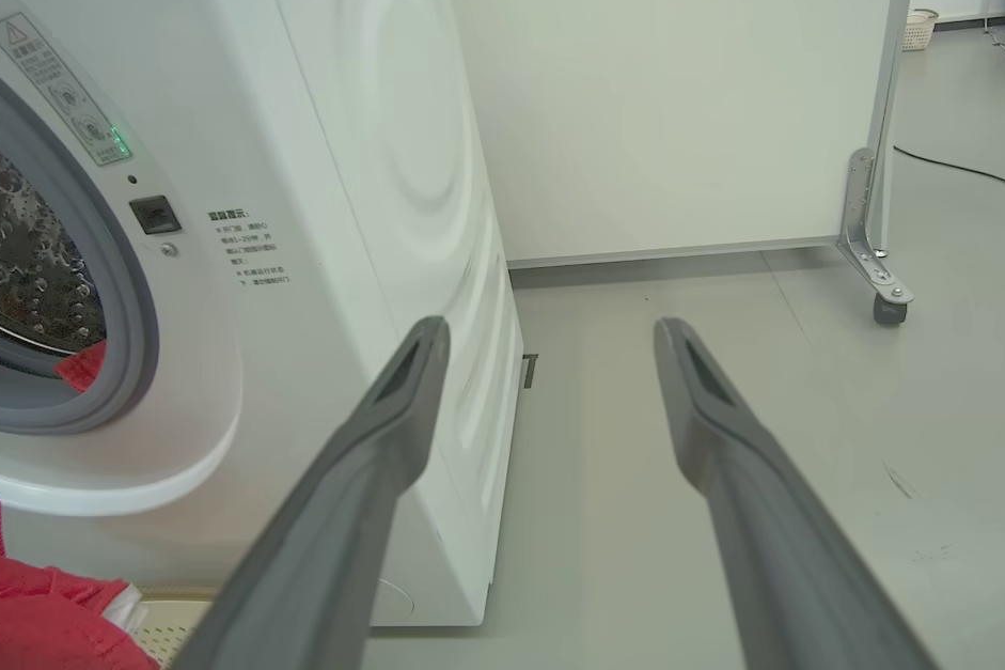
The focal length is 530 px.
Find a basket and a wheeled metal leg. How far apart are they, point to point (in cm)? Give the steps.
Basket: at (922, 32), depth ≈ 231.8 cm
Wheeled metal leg: at (894, 294), depth ≈ 80.5 cm
Offset in the image plane ≈ 179.5 cm
Depth offset = 231.8 − 80.5 = 151.3 cm
Total distance = √(offset in the image plane² + depth offset²) = √(179.5² + 151.3²) = 234.8 cm
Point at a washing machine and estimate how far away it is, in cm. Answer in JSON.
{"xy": [168, 176], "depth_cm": 26.1}
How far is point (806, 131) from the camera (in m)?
0.83
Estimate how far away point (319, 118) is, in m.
0.29
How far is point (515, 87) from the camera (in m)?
0.83
